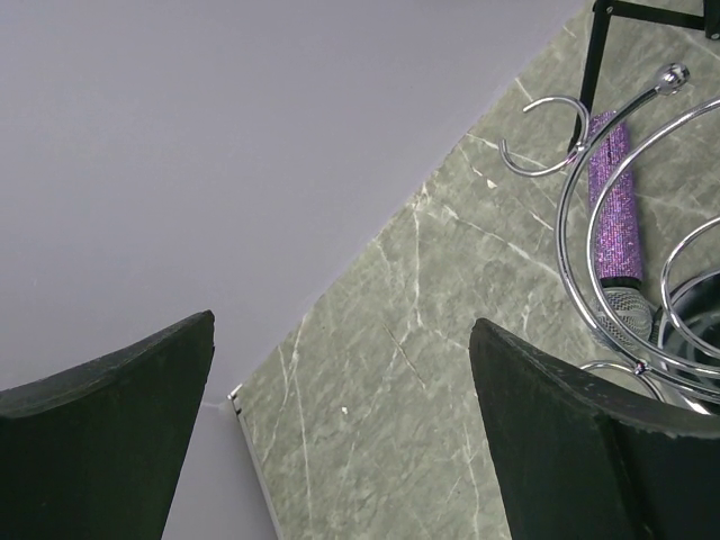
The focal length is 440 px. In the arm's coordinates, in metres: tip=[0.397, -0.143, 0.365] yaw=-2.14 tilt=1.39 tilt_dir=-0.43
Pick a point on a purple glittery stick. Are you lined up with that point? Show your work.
Purple glittery stick: at (619, 258)
Spot straight below the gripper: (592, 431)
Error right in the image ≈ 0.062 m
Error up in the image ≈ 0.137 m
Image right, in the arm's axes = (cos(yaw), sin(yaw)) = (cos(-2.14), sin(-2.14)) = (-0.539, -0.842)
Image up, in the arm's axes = (-sin(yaw), cos(yaw)) = (0.842, -0.539)
Move = error right · image right + error up · image up = 0.062 · (-0.539, -0.842) + 0.137 · (0.842, -0.539) = (0.082, -0.126) m
New position = tip + move = (0.397, -0.143) + (0.082, -0.126) = (0.479, -0.269) m
Distance to move = √(0.082² + (-0.126)²) = 0.150 m
Lined up (within 0.02 m)? 0.150 ≥ 0.02, so no
